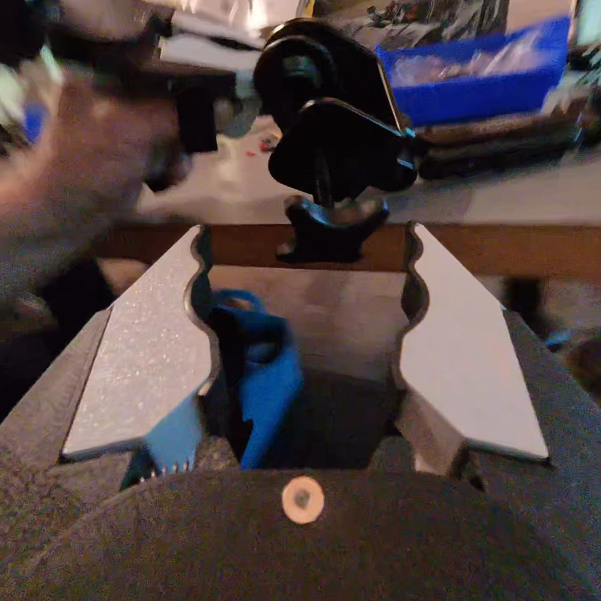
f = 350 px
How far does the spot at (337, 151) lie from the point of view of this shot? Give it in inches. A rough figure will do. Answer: Approximately 7 inches
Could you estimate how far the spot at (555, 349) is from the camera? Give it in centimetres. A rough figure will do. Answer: Approximately 109 centimetres
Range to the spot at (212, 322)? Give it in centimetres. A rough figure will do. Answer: Approximately 53 centimetres
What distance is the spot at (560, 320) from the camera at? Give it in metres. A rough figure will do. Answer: Approximately 1.17 metres
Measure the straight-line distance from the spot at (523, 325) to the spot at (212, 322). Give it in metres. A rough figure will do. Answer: Approximately 0.48 metres
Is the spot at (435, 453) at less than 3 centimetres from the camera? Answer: No
